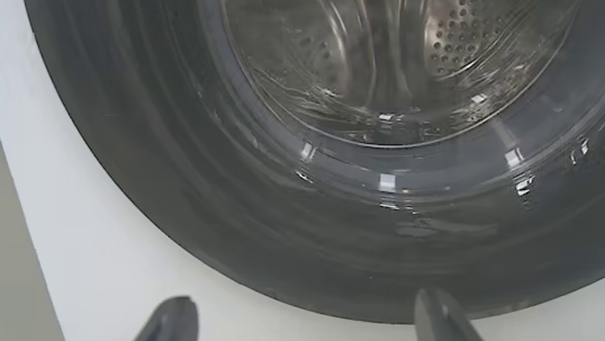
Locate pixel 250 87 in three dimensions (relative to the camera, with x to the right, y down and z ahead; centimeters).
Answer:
(-3.7, -5.9, 40.4)

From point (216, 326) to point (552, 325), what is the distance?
1.014 feet

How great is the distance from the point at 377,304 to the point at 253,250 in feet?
0.352

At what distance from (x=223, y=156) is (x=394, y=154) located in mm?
141

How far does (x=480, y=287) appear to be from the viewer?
16.26 inches

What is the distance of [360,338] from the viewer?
1.637ft

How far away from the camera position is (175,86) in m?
0.371

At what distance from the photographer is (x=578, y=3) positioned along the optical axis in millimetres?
383

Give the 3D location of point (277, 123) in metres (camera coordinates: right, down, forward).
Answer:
(-0.019, -0.034, 0.419)

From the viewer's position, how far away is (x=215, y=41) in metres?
0.379

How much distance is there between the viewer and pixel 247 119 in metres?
0.405

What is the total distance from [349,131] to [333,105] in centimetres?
2.4

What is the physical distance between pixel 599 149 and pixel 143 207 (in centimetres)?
32.2

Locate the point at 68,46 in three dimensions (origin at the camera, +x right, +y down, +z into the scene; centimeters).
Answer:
(-13.9, -7.3, 33.9)

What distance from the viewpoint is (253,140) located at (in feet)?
1.333

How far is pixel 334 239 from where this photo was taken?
411mm

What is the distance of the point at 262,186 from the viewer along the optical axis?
1.316 feet

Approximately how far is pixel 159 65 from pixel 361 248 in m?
0.191
